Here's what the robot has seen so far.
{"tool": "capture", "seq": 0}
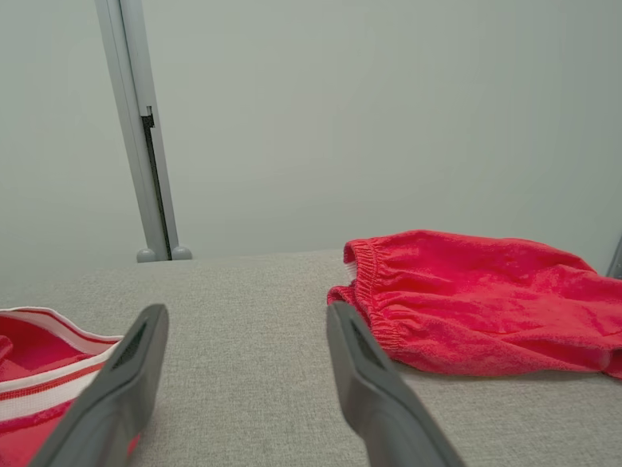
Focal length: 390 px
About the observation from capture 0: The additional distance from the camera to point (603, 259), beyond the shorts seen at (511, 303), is 63.8 cm.
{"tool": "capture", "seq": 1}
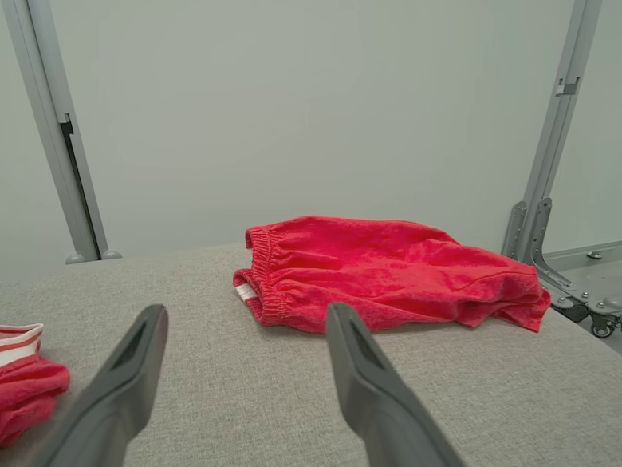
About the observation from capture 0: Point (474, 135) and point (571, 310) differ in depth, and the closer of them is point (571, 310).
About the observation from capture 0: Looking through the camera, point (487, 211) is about 85.3 cm away.
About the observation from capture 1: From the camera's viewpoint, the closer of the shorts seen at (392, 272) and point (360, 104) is the shorts seen at (392, 272).
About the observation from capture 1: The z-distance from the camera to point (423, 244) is 42.3 cm.
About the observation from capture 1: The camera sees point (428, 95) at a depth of 85.9 cm.
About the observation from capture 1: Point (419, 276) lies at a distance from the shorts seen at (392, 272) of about 2.6 cm.
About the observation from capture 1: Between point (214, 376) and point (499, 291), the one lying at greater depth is point (499, 291).
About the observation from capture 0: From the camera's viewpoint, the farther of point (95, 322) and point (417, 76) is point (417, 76).
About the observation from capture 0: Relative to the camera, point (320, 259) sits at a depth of 43.8 cm.
